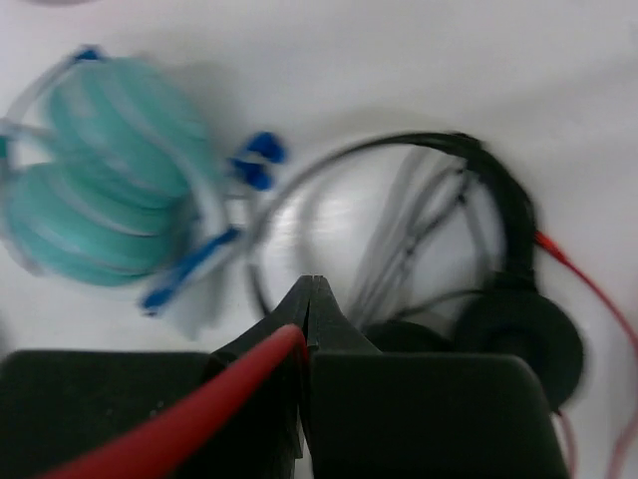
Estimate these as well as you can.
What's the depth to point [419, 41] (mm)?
about 233 mm

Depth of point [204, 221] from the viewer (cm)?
about 22.2 cm

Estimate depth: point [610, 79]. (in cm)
about 22.0 cm

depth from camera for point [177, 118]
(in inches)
about 8.3 in

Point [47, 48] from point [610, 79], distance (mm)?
about 363 mm

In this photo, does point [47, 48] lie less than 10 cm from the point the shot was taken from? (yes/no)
no

